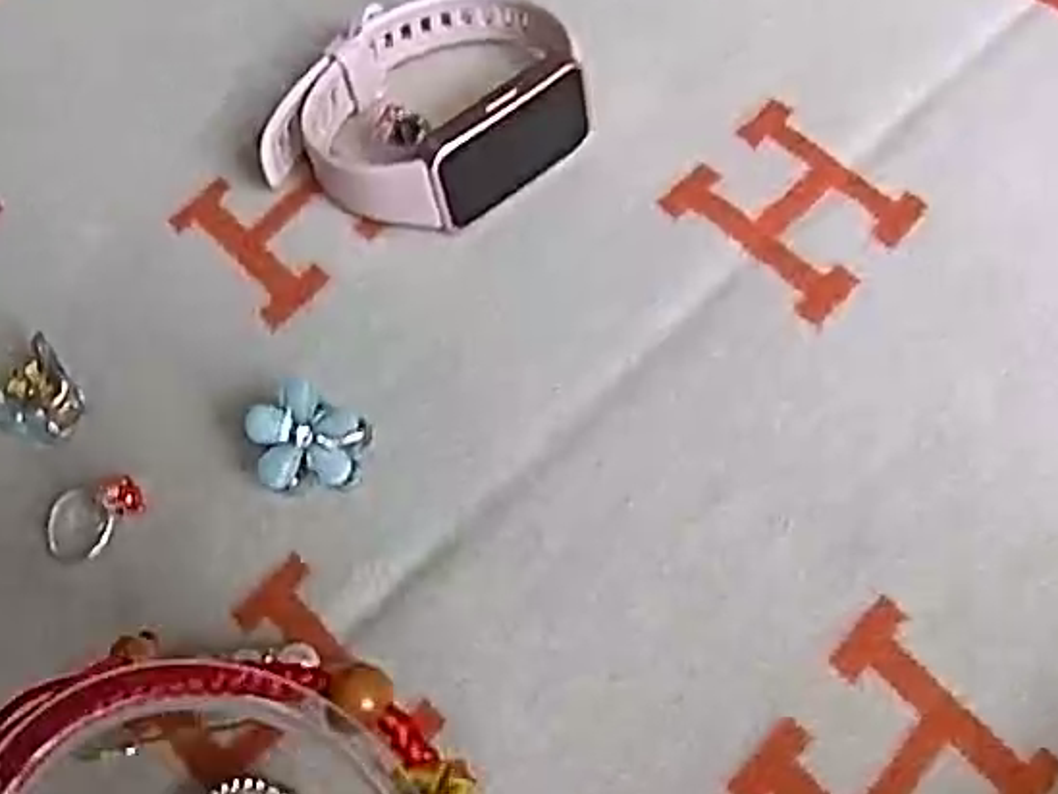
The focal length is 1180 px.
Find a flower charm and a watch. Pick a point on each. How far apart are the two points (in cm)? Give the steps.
Flower charm: pixel (311, 442), depth ≈ 21.3 cm
Watch: pixel (407, 172), depth ≈ 22.9 cm
Gap in the image plane ≈ 5.9 cm
Depth gap = 22.9 - 21.3 = 1.6 cm
Total distance = sqrt(gap in the image plane^2 + depth gap^2) = sqrt(5.9^2 + 1.6^2) = 6.1 cm
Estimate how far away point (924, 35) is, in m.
0.253
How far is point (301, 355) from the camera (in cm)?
23.6
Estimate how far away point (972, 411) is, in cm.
21.0
